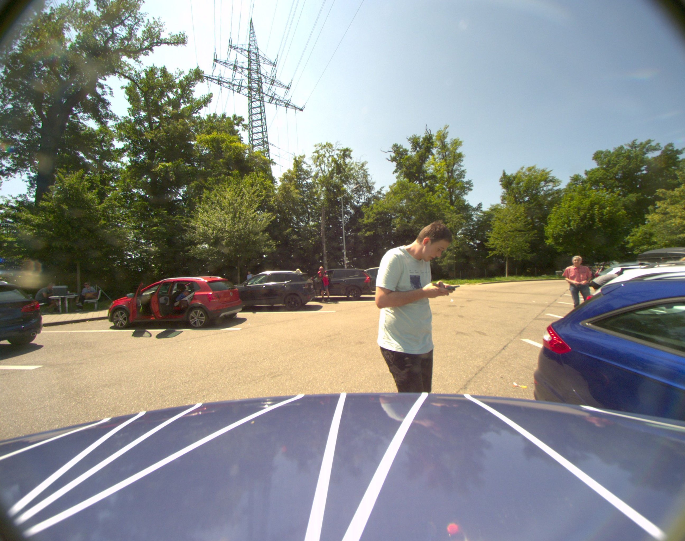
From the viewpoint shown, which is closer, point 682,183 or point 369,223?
point 682,183

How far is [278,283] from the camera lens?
10.4m

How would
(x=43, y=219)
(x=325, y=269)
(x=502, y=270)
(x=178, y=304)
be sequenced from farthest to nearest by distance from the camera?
(x=502, y=270)
(x=325, y=269)
(x=43, y=219)
(x=178, y=304)

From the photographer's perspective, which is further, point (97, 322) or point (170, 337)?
point (97, 322)

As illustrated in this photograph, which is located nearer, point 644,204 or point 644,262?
point 644,262

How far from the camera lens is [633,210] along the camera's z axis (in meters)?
43.6

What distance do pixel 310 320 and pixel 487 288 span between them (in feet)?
51.3

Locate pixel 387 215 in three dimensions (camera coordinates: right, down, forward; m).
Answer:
(5.60, -7.35, 30.72)

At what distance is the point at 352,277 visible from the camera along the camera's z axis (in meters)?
12.3

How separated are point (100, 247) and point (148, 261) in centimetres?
749

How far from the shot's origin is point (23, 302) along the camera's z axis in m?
5.45

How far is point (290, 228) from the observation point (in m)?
25.4

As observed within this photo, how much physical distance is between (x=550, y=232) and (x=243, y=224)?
102 ft

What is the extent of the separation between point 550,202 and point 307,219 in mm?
38482

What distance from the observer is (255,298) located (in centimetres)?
954

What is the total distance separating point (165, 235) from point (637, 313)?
25464 millimetres

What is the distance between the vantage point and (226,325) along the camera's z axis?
786 centimetres

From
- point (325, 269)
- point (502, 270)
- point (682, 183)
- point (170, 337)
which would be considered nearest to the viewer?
point (170, 337)

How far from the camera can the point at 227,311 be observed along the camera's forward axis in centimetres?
729

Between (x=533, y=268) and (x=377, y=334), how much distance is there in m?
47.7

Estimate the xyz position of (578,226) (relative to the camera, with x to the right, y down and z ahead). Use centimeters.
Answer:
(2356, -469, 2412)

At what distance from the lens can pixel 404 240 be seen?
28.7m

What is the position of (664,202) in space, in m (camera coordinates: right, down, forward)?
(19.46, -4.29, 14.58)
